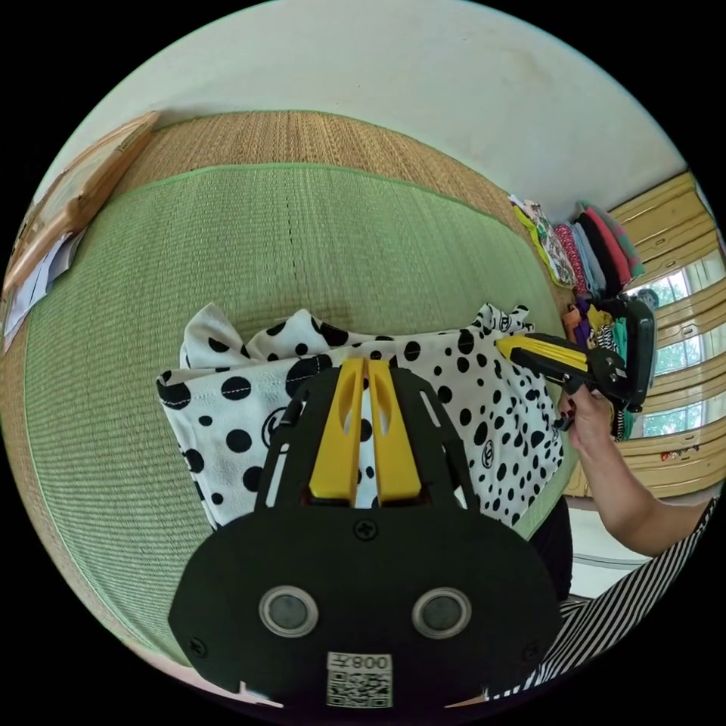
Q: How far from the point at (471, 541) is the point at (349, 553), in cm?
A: Best guess: 3 cm.
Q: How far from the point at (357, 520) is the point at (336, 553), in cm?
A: Best guess: 1 cm.
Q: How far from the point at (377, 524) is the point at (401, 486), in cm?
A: Best guess: 2 cm.
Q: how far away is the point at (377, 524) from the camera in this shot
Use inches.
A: 2 in, roughly.
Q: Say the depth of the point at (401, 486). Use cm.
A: It's 6 cm away.
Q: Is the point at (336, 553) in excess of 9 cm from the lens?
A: Nope
